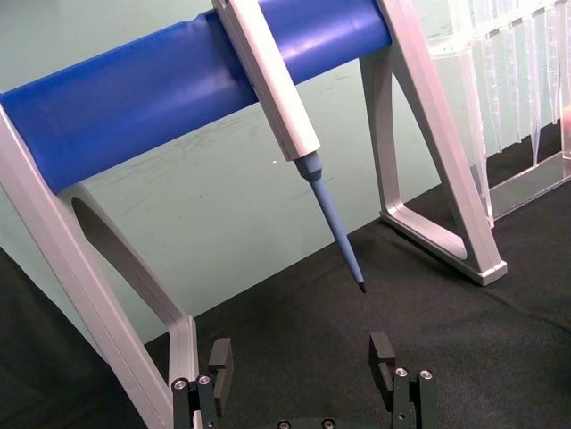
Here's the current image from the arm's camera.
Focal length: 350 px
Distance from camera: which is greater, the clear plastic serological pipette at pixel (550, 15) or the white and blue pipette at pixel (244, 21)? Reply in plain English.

Of the two, the clear plastic serological pipette at pixel (550, 15) and the white and blue pipette at pixel (244, 21), the farther is the clear plastic serological pipette.

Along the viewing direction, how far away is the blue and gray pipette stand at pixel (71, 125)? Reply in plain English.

The blue and gray pipette stand at pixel (71, 125) appears at a camera distance of 22.9 cm.

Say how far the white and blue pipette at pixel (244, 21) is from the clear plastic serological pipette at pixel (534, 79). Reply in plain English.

In the real scene, the white and blue pipette at pixel (244, 21) and the clear plastic serological pipette at pixel (534, 79) are separated by 35.5 cm, point to point.

